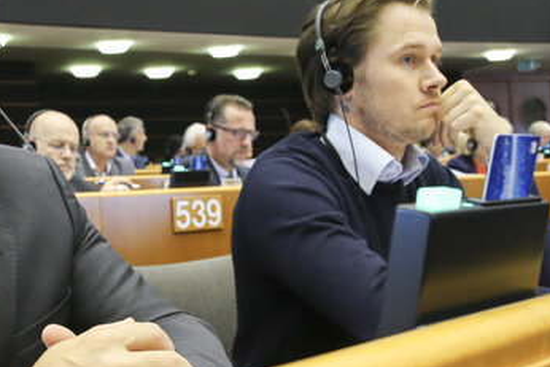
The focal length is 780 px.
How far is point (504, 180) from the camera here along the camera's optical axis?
99 centimetres

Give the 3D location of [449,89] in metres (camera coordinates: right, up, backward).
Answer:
(0.38, 0.21, -1.83)

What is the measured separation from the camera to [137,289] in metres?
1.30

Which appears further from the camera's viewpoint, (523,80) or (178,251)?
(523,80)

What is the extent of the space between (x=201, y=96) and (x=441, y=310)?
1220 centimetres

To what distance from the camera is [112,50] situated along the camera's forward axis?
915 cm

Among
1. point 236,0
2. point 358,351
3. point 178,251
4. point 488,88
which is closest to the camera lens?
point 358,351

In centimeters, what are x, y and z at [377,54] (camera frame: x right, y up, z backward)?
(20, 26, -165)

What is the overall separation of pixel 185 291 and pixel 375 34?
76 centimetres

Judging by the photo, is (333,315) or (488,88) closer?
(333,315)

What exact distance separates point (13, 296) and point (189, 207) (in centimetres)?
196

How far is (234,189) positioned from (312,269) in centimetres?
190

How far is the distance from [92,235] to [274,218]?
1.07 ft

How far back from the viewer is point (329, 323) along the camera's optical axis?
1.45m

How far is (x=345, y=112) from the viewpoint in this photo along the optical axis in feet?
5.49

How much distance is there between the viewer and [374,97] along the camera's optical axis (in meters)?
1.64

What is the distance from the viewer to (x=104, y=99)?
11.8m

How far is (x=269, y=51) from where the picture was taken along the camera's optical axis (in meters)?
10.4

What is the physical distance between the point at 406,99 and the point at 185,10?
23.3ft

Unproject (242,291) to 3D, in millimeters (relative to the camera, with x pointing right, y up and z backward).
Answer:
(-66, -214, -1538)

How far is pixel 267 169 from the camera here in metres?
1.51

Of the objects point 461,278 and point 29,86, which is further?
point 29,86

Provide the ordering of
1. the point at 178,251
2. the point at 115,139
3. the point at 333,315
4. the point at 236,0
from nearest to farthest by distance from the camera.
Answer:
the point at 333,315 → the point at 178,251 → the point at 115,139 → the point at 236,0
